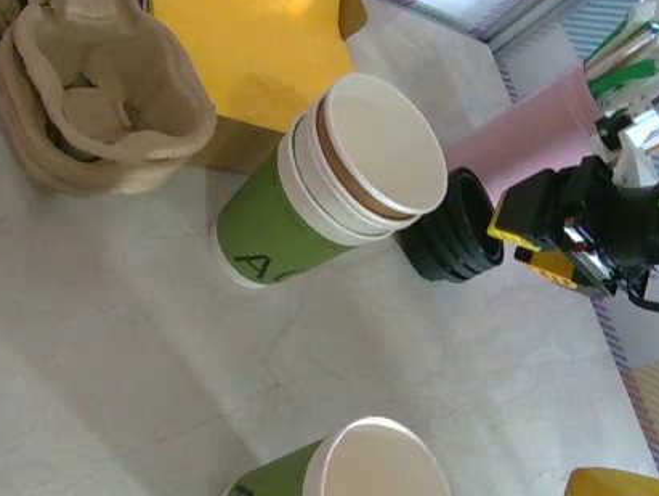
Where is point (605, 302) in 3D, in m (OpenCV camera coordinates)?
(0.334, 0.067, 0.815)

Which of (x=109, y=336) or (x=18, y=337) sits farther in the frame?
(x=109, y=336)

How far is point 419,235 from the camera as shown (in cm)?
54.1

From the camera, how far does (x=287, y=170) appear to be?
0.348 m

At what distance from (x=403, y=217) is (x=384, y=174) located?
26 mm

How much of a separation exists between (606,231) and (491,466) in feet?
0.677

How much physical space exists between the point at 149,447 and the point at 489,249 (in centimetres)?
33.9

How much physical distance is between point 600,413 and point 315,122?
0.496 metres

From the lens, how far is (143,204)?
15.78 inches

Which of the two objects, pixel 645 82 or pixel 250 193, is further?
pixel 645 82

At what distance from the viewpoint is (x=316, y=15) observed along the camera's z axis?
0.561 m

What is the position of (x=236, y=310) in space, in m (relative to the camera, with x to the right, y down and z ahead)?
(-0.062, 0.042, 0.416)

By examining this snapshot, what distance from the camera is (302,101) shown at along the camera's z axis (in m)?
0.498

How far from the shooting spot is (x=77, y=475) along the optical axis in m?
0.304

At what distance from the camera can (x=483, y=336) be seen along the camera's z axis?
59.3 centimetres

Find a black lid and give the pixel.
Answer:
(451,236)

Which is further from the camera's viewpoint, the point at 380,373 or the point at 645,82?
the point at 645,82

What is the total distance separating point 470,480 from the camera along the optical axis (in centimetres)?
50.1
